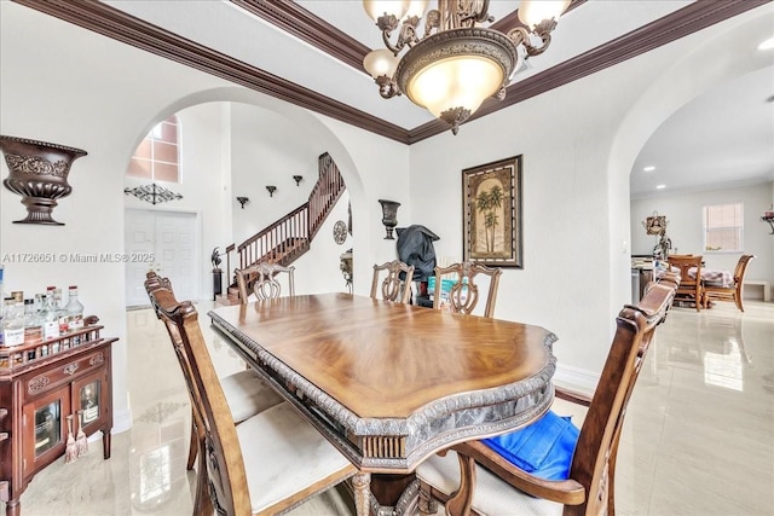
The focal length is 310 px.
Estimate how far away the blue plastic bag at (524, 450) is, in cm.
87.7
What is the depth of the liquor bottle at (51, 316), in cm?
158.8
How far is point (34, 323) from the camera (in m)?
1.533
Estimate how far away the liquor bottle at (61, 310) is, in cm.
165.3
